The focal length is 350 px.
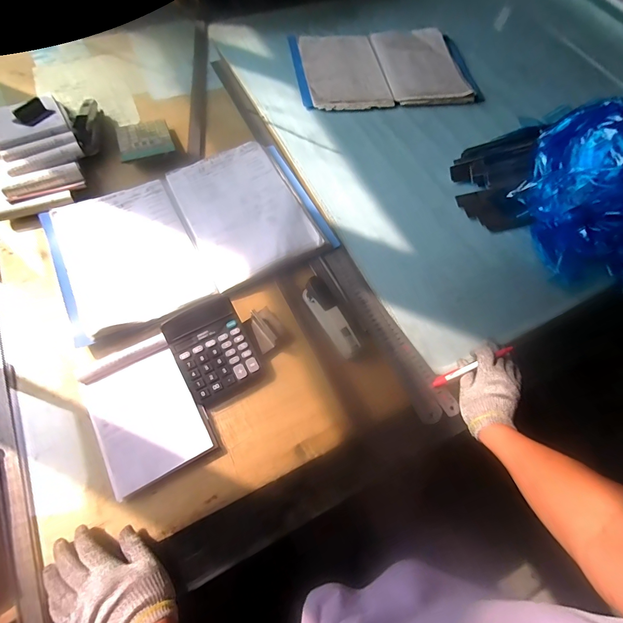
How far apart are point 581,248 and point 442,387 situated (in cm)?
42.6

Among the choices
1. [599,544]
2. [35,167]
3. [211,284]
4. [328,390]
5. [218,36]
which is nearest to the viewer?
[599,544]

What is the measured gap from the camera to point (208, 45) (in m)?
1.01

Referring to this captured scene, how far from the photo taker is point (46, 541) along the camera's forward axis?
1.523 feet

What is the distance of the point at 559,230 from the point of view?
2.340 ft

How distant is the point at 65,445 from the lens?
529mm

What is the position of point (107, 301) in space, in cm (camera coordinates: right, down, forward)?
(-35.7, -1.8, 61.0)

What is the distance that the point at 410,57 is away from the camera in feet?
3.29

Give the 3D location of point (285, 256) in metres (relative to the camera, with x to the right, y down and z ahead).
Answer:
(-0.048, -0.103, 0.652)

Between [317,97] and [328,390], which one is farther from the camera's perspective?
[317,97]

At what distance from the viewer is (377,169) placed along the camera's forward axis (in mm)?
819

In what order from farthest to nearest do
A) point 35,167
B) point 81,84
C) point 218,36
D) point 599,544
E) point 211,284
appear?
point 218,36, point 81,84, point 35,167, point 211,284, point 599,544

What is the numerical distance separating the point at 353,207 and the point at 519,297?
0.38 meters

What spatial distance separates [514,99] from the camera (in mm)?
1005

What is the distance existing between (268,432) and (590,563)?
39.5 cm

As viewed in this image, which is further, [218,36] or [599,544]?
[218,36]

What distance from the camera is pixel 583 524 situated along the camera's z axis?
1.078 ft

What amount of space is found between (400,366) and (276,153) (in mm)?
543

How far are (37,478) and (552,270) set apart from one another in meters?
0.95

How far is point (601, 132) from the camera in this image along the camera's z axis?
67.5 cm

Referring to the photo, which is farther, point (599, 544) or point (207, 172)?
point (207, 172)

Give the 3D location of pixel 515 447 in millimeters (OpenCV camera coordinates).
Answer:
(267, 178, 456)

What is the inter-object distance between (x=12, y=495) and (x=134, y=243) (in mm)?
438
